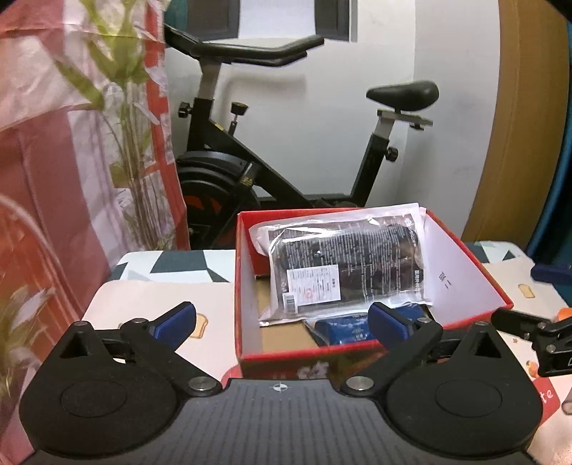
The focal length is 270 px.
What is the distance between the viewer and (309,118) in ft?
3.25

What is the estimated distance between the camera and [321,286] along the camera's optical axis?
0.35m

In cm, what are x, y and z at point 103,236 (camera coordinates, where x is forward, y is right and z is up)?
(40.7, -32.4, 0.7)

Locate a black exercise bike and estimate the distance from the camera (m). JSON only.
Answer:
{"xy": [269, 171], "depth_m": 0.851}

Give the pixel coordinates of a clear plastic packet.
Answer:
(347, 268)

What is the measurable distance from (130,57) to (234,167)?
47.9 centimetres

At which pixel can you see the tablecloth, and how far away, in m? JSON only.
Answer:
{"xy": [150, 297], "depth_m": 0.388}

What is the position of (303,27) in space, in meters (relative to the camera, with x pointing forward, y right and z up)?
(0.867, 0.092, 0.906)

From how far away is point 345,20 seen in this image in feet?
2.74

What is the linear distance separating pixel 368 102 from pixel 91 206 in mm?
1031

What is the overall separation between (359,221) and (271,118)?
2.600 ft

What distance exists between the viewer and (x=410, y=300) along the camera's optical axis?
1.138 feet

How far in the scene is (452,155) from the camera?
2.363 feet

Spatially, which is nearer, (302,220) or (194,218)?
(302,220)

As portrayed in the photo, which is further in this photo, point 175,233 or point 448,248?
point 175,233

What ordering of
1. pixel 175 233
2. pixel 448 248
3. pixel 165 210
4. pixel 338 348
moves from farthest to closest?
1. pixel 175 233
2. pixel 165 210
3. pixel 448 248
4. pixel 338 348

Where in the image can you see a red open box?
(247,286)

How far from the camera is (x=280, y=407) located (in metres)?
0.05

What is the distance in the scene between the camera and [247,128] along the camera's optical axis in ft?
3.32

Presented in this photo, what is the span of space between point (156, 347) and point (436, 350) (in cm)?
9.4

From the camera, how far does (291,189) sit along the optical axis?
0.88m

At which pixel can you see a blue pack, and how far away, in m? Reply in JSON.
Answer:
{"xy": [343, 331], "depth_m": 0.294}
